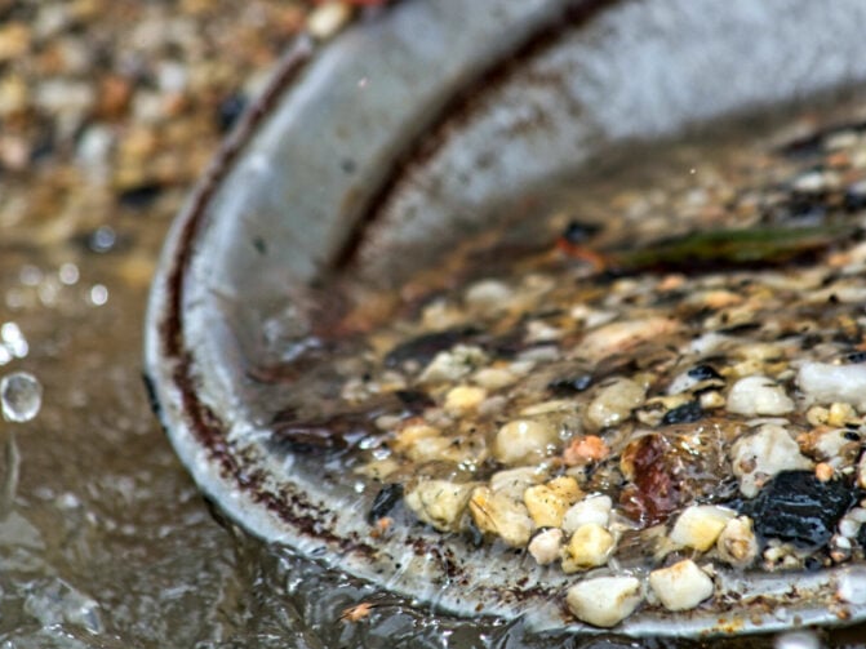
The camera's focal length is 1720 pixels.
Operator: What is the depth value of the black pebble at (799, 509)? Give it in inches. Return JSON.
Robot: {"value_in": 8.8}
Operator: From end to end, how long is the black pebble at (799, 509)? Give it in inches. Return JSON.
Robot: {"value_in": 0.5}
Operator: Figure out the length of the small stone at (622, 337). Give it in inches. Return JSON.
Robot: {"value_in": 0.7}
